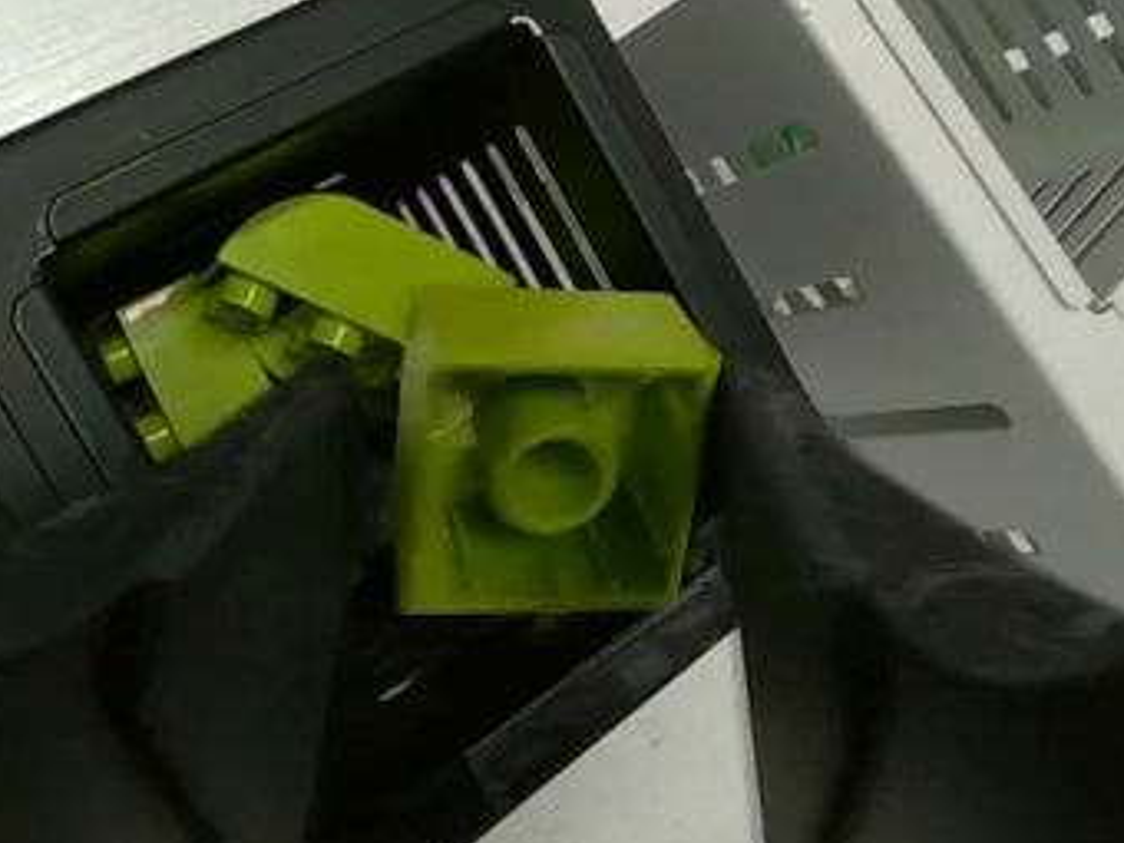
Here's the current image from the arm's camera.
### Need depth of the lime plastic brick @ (550,404) from the camera. (Unit: centimeters) Leave out the unit.
14.1

### How wide is the lime plastic brick @ (550,404), so I know how far to open the claw, in centimeters? Leave out the unit.
3.4

